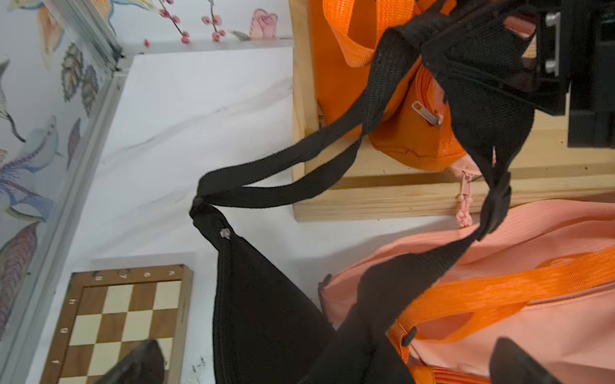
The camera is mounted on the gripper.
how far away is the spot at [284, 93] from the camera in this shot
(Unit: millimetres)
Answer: Approx. 506 millimetres.
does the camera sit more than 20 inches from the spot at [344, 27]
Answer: No.
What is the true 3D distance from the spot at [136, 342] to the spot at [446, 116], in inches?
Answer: Approx. 13.3 inches.
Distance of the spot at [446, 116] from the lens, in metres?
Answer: Approx. 0.216 metres.
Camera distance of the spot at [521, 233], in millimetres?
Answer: Approx. 362 millimetres.
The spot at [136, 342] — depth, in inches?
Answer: Approx. 13.4 inches.
